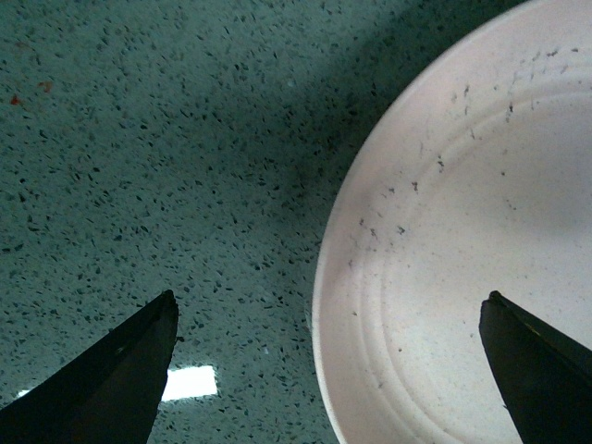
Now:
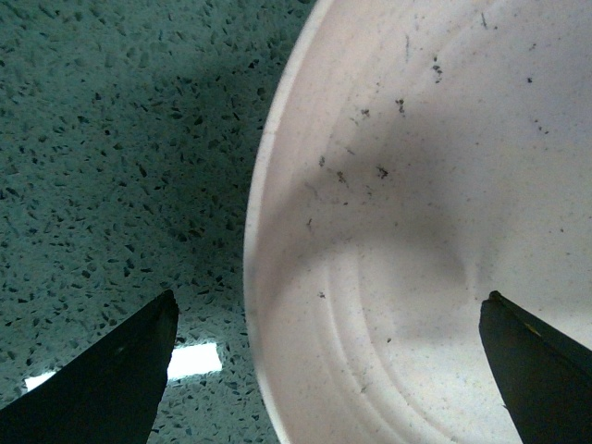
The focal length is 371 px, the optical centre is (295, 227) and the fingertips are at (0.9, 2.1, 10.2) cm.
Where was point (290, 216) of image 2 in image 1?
[339, 258]
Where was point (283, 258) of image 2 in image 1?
[332, 285]
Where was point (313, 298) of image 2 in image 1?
[349, 315]
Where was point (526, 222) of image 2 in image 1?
[500, 269]
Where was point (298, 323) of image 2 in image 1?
[338, 331]
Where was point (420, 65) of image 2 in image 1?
[429, 160]
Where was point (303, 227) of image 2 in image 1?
[346, 264]
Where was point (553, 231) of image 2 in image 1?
[520, 277]
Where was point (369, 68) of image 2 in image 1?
[395, 162]
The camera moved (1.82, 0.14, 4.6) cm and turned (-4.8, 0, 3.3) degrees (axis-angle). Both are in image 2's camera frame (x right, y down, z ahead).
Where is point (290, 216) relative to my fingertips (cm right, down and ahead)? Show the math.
Same point in image 1: (339, 258)
Lens distortion: small
With the camera's turn undone = (339, 258) rotated by (4.8, 0, -3.3) degrees = (340, 224)
Disparity in x = 340 - 290 = 50 px
Pixels from centre = 340 - 295 = 45 px
Depth = (focal length · move right - pixels from centre · move ahead) / disparity = (371 · 1.82 - 45 · 4.6) / 50 = (675.22 - 207) / 50 = 468.22 / 50 = 9.4 cm
Right of the camera = (x - centre x) · depth / focal length = (290 - 295) · 9.4 / 371 = -0.1 cm
Down from the camera = (y - centre y) · depth / focal length = (216 - 227) · 9.4 / 371 = -0.3 cm
Offset = (right, down, depth) - fingertips = (-0.1, -0.3, 9.4) - (0.9, 2.1, 10.2) = (-1.0, -2.4, -0.8) cm
Between the fingers? no
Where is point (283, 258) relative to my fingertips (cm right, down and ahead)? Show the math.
Same point in image 1: (332, 285)
Lens distortion: small
With the camera's turn undone = (332, 285) rotated by (4.8, 0, -3.3) degrees = (334, 251)
Disparity in x = 334 - 283 = 51 px
Pixels from centre = 334 - 295 = 39 px
Depth = (focal length · move right - pixels from centre · move ahead) / disparity = (371 · 1.82 - 39 · 4.6) / 51 = (675.22 - 179.4) / 51 = 495.82 / 51 = 9.7 cm
Right of the camera = (x - centre x) · depth / focal length = (283 - 295) · 9.7 / 371 = -0.3 cm
Down from the camera = (y - centre y) · depth / focal length = (258 - 227) · 9.7 / 371 = 0.8 cm
Offset = (right, down, depth) - fingertips = (-0.3, 0.8, 9.7) - (0.9, 2.1, 10.2) = (-1.2, -1.3, -0.5) cm
Between the fingers? maybe
